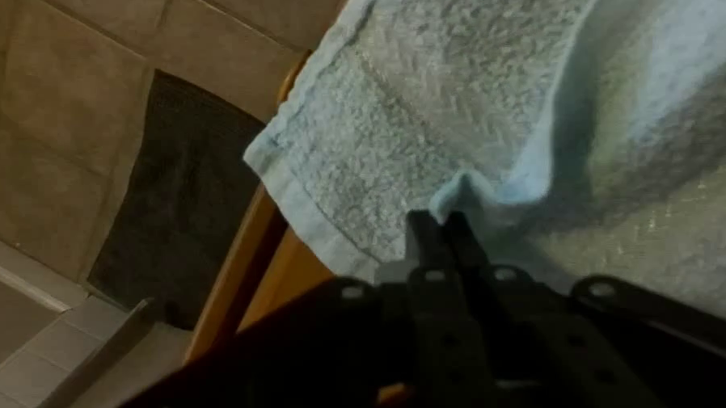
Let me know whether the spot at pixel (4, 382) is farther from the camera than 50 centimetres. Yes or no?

yes

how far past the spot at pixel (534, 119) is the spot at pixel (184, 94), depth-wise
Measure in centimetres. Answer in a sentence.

It's 104.0 centimetres deeper.

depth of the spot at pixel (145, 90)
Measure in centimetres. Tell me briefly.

122.5 centimetres from the camera.

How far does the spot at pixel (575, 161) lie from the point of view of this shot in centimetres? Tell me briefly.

Maybe 16.0 centimetres.

